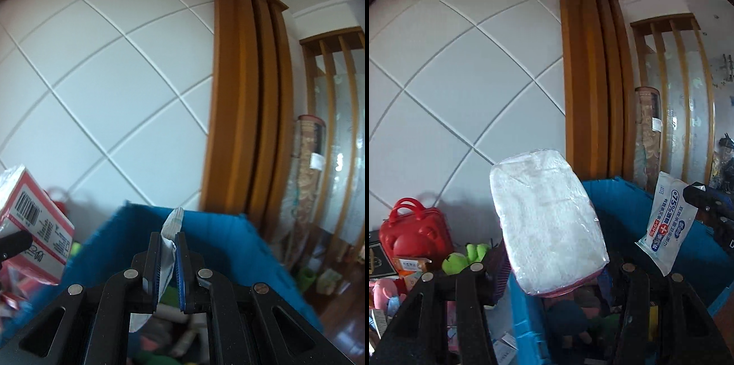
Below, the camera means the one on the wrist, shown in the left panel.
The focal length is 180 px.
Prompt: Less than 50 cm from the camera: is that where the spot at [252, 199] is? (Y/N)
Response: N

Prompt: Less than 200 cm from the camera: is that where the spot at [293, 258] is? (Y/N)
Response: Y

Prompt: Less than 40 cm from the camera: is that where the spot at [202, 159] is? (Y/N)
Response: N

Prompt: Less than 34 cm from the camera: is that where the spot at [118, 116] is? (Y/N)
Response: N

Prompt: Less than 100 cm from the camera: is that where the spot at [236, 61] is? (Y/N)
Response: Y

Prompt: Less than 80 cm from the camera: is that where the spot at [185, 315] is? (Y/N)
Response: Y

